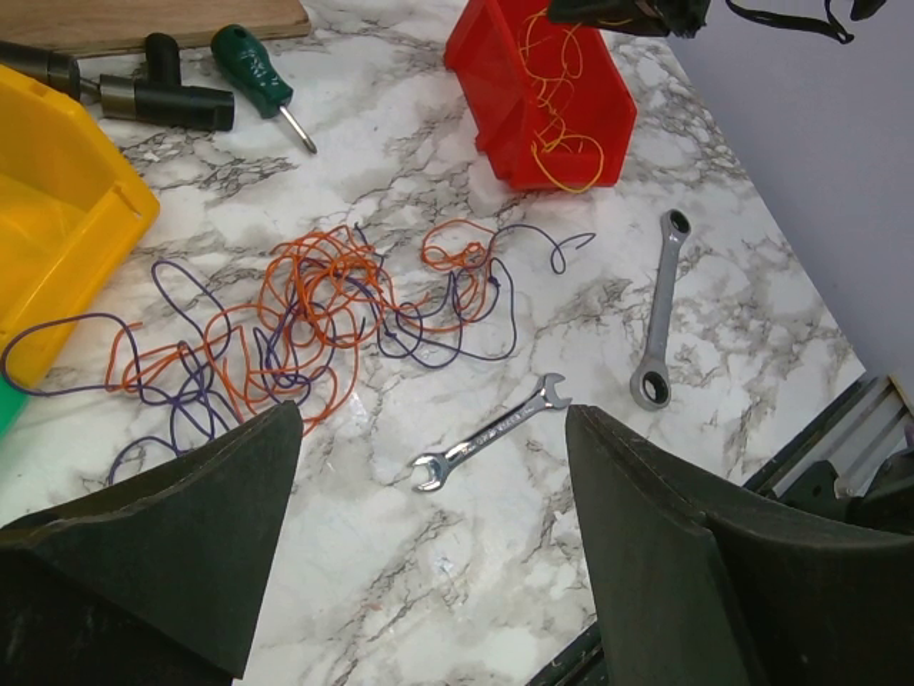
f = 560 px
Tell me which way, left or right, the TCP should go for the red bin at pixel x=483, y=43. Hmm, right.
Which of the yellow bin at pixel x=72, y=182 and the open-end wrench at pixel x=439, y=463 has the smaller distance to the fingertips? The open-end wrench is nearer.
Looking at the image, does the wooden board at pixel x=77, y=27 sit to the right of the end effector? No
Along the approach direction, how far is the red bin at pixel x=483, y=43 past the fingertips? About 405 millimetres.
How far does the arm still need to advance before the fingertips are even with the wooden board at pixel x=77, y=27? About 294 millimetres, forward only.
